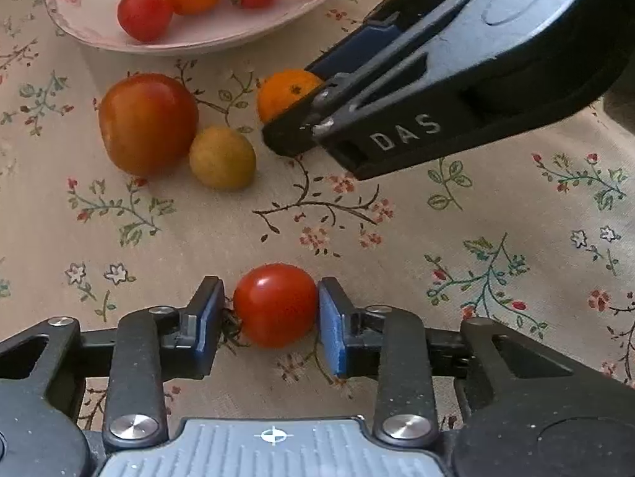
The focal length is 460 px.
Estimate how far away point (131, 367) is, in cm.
8.1
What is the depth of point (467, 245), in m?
0.180
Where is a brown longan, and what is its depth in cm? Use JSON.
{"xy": [221, 157], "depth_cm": 18.3}
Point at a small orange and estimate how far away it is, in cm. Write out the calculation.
Position in the image: (283, 89)
Opposite edges: (257, 108), (309, 72)
Span in pixels = √((309 - 257)² + (108 - 72)²) = 63 px
Physical span ≈ 2.7 cm
Depth = focal length × physical span / span in pixels = 460 × 2.7 / 63 = 19.7 cm
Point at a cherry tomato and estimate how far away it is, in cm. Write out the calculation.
Position in the image: (275, 304)
Opposite edges: (275, 262), (275, 349)
Span in pixels = 349 - 262 = 87 px
Physical span ≈ 2.9 cm
Depth = focal length × physical span / span in pixels = 460 × 2.9 / 87 = 15.3 cm
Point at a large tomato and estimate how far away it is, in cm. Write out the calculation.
Position in the image: (148, 122)
Opposite edges: (134, 75), (165, 173)
Span in pixels = √((165 - 134)² + (173 - 75)²) = 103 px
Physical span ≈ 4.3 cm
Depth = focal length × physical span / span in pixels = 460 × 4.3 / 103 = 19.2 cm
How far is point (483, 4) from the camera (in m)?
0.096
